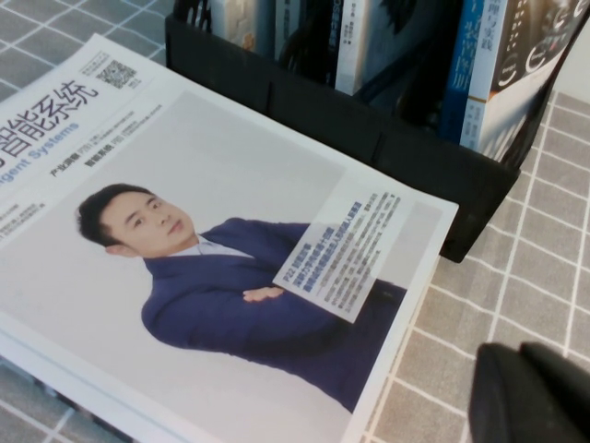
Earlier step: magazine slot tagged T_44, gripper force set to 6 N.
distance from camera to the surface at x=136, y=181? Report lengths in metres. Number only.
0.343
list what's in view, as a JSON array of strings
["magazine", "books", "black book holder", "grid-patterned surface", "dark gripper part"]
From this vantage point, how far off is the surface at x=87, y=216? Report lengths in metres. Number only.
0.320
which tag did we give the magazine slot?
T_44
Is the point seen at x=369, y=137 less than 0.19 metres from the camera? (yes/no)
No
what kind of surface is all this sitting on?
It's a grey surface with a grid of pale lines, like tiles.
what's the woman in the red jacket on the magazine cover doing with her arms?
It's a man in a navy suit, arms folded
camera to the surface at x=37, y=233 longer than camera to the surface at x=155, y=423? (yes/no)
Yes
